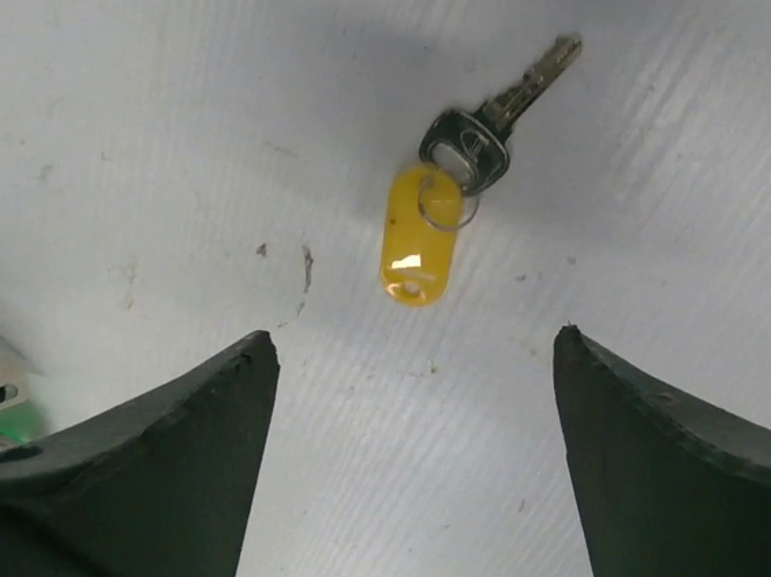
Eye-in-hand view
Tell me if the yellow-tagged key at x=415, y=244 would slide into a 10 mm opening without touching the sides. no
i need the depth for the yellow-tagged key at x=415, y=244 ~179 mm
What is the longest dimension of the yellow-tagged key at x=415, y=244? ~45 mm
